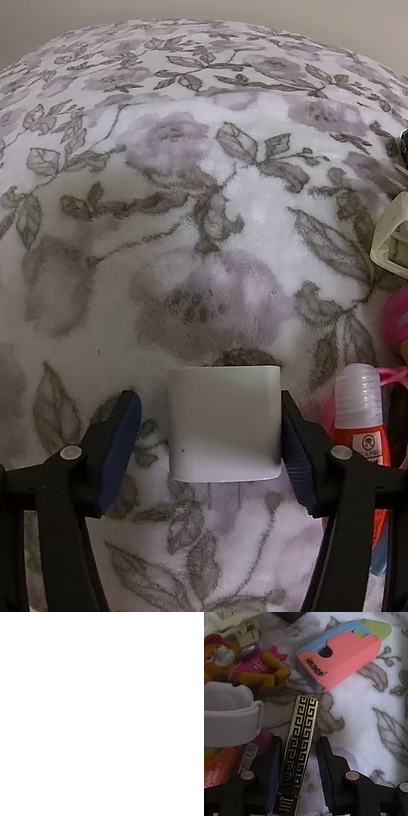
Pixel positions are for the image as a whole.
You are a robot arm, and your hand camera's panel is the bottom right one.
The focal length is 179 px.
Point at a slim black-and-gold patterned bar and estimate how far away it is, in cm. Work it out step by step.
Pixel: (296, 752)
Opposite edges: (284, 753), (308, 759)
Span in the image = √((308 - 284)² + (759 - 753)²) = 25 px
Physical span ≈ 1.6 cm
Depth = focal length · physical span / span in the image = 179 · 1.6 / 25 = 11.5 cm
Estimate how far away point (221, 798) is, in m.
0.06
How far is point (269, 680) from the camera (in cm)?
11.5
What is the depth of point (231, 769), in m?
0.11
